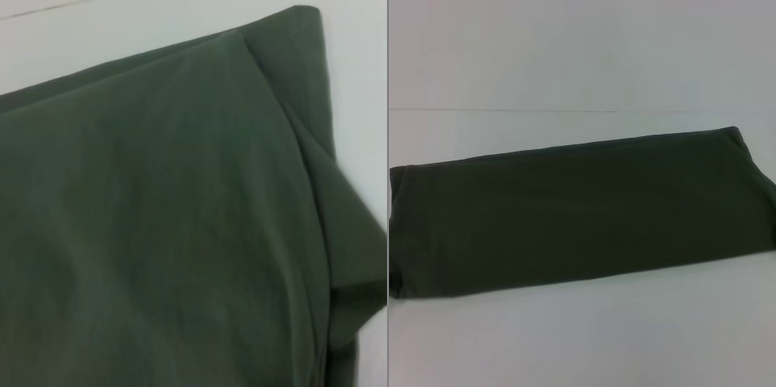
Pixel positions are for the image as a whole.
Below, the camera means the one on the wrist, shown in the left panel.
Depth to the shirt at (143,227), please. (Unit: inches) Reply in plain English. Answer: Approximately 10.2 inches.
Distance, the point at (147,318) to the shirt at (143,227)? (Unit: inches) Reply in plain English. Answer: Around 1.9 inches, point to point.
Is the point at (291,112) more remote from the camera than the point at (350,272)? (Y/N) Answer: Y
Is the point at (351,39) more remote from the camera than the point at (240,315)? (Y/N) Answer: Y
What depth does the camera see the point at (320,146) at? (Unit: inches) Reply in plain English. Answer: Depth: 9.5 inches.
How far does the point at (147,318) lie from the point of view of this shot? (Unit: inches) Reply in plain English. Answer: About 9.4 inches.
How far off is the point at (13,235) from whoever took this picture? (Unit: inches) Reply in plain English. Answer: Looks like 11.5 inches.
